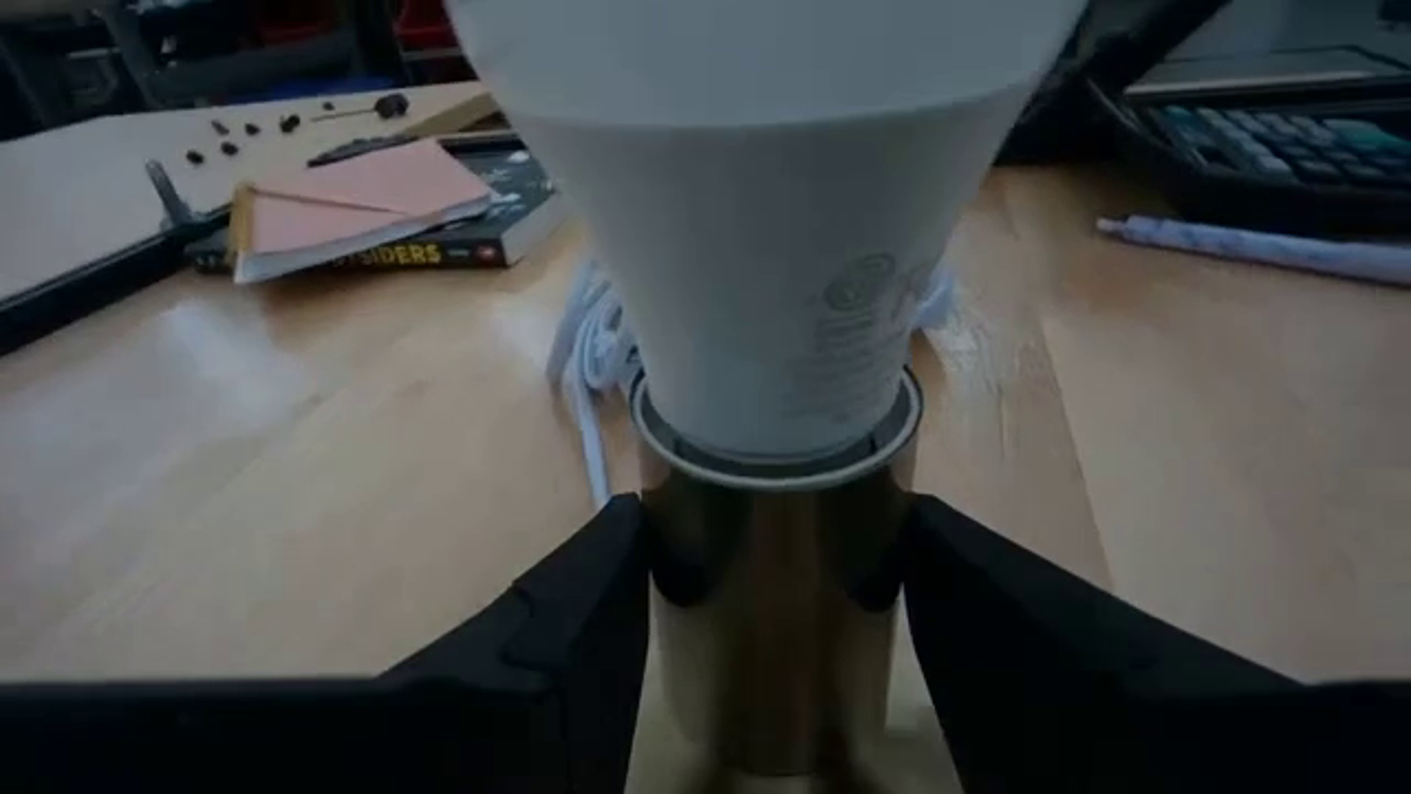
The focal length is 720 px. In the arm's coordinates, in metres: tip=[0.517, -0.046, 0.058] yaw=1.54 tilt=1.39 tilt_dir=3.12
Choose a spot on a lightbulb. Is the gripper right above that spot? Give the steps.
Lightbulb: pixel (766, 135)
Where the gripper would land: (786, 740)
Error right in the picture ≈ 0.000 m
Error up in the picture ≈ -0.030 m (measured parallel to the ground, though from here the point appears above the landing spot)
Picture right, in the arm's axes = (cos(yaw), sin(yaw)) = (cos(1.54), sin(1.54)) = (0.031, 1.000)
Picture up, in the arm's axes = (-sin(yaw), cos(yaw)) = (-1.000, 0.031)
Move = error right × picture right + error up × picture up = 0.000 × (0.031, 1.000) + (-0.030) × (-1.000, 0.031) = (0.030, -0.001) m
Goal = tip + move = (0.517, -0.046) + (0.030, -0.001) = (0.547, -0.047) m
Length of the move = √(0.030² + (-0.001)²) = 0.030 m
Lined up (within 0.02 m)? 0.030 ≥ 0.02, so no
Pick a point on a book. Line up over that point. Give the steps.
Book: pixel (320, 212)
Where the gripper would land: (786, 740)
Error right in the picture ≈ -0.224 m
Error up in the picture ≈ 0.301 m
Picture right, in the arm's axes = (cos(yaw), sin(yaw)) = (cos(1.54), sin(1.54)) = (0.031, 1.000)
Picture up, in the arm's axes = (-sin(yaw), cos(yaw)) = (-1.000, 0.031)
Move = error right × picture right + error up × picture up = -0.224 × (0.031, 1.000) + 0.301 × (-1.000, 0.031) = (-0.308, -0.215) m
Goal = tip + move = (0.517, -0.046) + (-0.308, -0.215) = (0.209, -0.261) m
Length of the move = √((-0.308)² + (-0.215)²) = 0.376 m
Lined up to begin with (within 0.02 m)? 0.376 ≥ 0.02, so no
